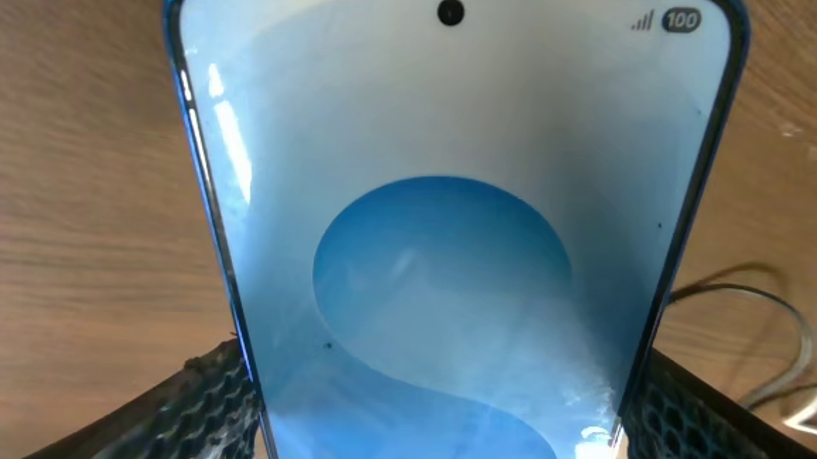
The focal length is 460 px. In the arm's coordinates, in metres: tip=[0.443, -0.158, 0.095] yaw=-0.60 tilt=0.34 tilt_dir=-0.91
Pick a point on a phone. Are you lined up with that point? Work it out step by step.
Phone: pixel (454, 117)
Going straight down, the gripper lands at: (445, 368)
Gap right in the picture ~ 0.000 m
Gap up in the picture ~ 0.055 m
Picture right, in the arm's axes = (cos(yaw), sin(yaw)) = (cos(-0.60), sin(-0.60)) = (0.825, -0.565)
Picture up, in the arm's axes = (-sin(yaw), cos(yaw)) = (0.565, 0.825)
Move = gap right * picture right + gap up * picture up = 0.000 * (0.825, -0.565) + 0.055 * (0.565, 0.825) = (0.031, 0.045) m
New position = tip + move = (0.443, -0.158) + (0.031, 0.045) = (0.474, -0.113) m
Length of the move = sqrt(0.031**2 + 0.045**2) = 0.055 m
Lined up (within 0.02 m)? 0.055 >= 0.02, so no
